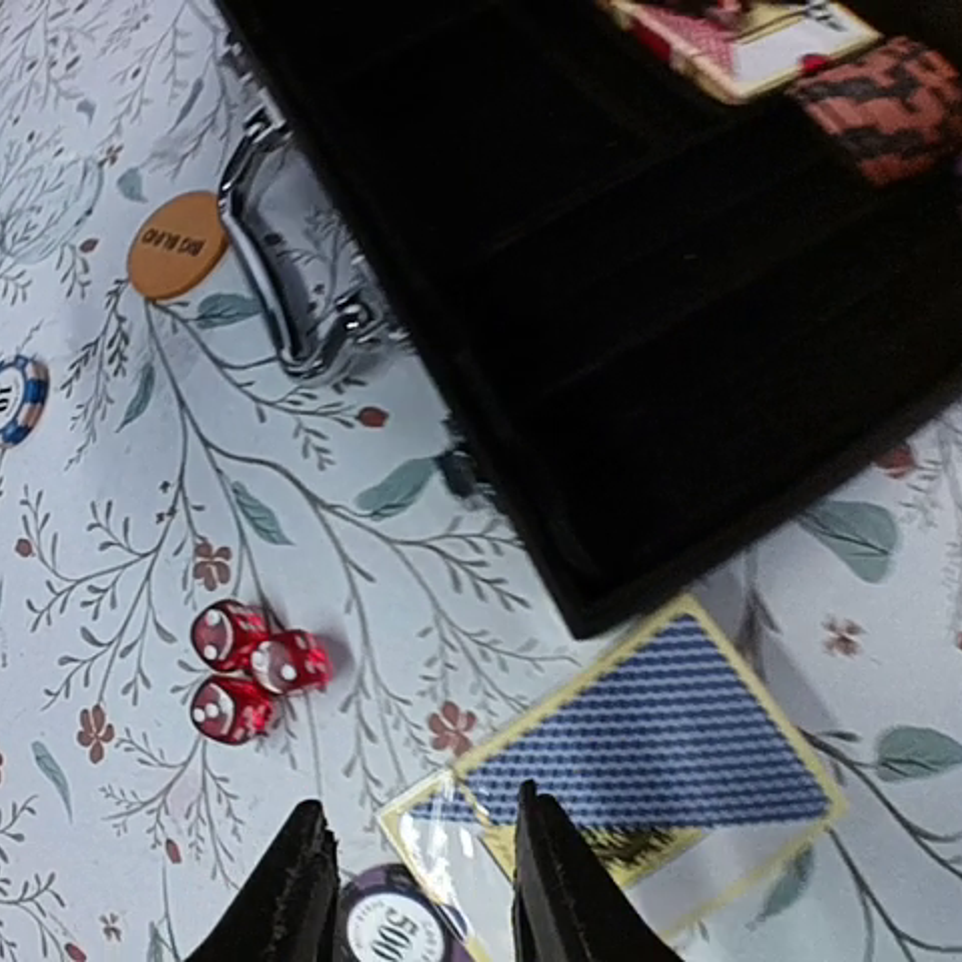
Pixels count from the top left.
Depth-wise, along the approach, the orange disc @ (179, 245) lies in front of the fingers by 19 cm.
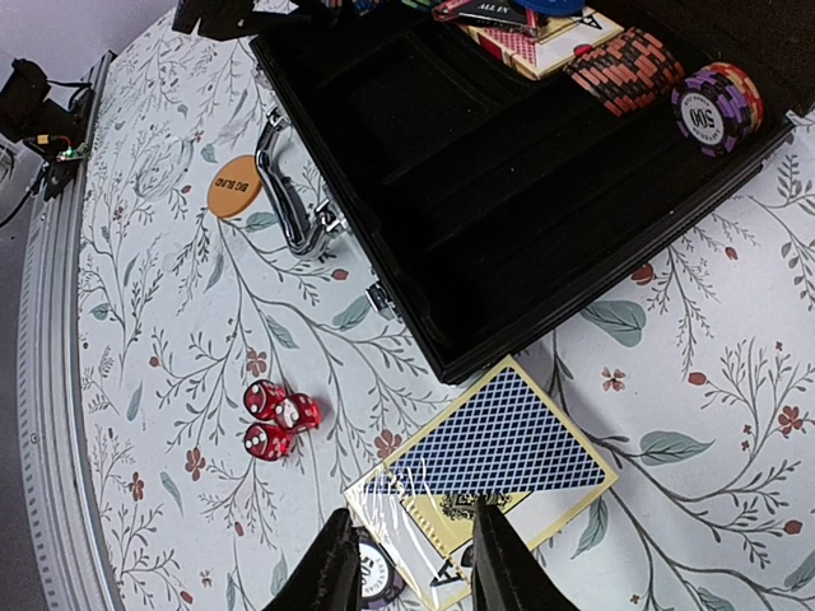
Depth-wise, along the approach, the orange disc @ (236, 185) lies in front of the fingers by 22 cm.
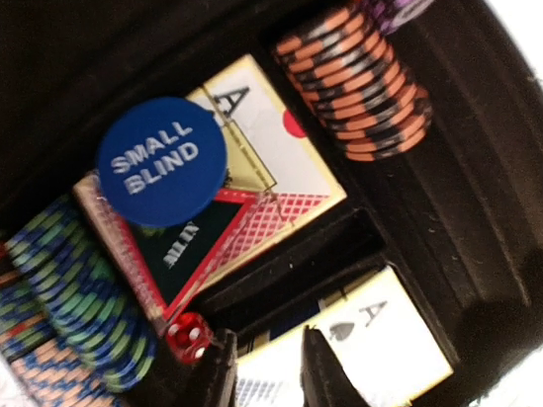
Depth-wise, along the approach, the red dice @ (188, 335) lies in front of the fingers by 2 cm.
